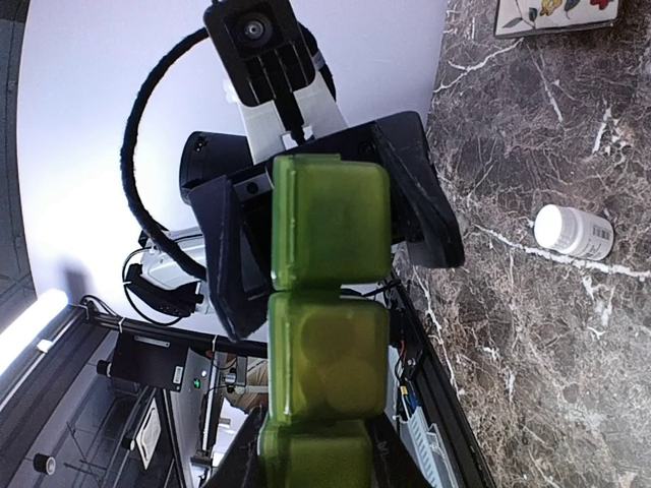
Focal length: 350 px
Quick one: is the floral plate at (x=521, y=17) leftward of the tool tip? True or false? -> False.
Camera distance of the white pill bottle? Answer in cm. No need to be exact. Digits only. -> 18
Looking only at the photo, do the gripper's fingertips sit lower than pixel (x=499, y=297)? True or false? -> True.
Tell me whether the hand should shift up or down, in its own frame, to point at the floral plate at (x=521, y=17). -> up
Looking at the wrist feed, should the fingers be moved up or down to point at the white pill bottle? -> up
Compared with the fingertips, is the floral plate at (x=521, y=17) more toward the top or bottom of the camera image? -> Top.
